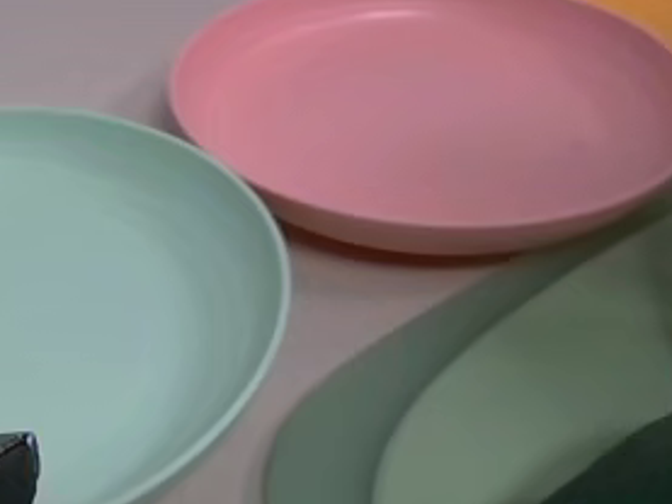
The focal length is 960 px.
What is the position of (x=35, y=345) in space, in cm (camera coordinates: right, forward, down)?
(-8.4, 26.2, 2.6)

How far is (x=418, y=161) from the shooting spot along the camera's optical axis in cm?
34.2

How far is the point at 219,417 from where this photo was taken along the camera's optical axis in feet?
0.723

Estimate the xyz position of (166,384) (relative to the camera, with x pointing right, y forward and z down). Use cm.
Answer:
(-4.5, 25.0, 3.5)

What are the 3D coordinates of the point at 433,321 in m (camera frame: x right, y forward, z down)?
(0.028, 0.278, 0.020)

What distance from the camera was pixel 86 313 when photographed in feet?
0.894

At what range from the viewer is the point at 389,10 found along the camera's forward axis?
0.420 metres

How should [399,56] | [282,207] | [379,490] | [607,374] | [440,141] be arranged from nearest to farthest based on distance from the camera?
[379,490], [607,374], [282,207], [440,141], [399,56]

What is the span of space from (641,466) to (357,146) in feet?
0.621

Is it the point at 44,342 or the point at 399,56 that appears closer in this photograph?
the point at 44,342

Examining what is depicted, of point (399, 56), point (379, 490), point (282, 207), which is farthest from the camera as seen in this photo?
point (399, 56)

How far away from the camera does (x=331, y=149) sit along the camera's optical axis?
34.5 cm

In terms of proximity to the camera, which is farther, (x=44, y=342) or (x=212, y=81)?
(x=212, y=81)

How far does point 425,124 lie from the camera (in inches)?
14.29

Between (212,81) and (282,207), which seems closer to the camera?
(282,207)

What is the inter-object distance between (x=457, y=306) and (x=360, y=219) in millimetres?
38

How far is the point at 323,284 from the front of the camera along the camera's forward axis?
0.292m

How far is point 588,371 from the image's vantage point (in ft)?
0.859

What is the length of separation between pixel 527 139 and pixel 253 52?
0.369 feet

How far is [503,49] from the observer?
40.8cm

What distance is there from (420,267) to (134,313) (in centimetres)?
8.9

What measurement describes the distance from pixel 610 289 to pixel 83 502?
166 millimetres

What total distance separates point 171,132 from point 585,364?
0.572 ft
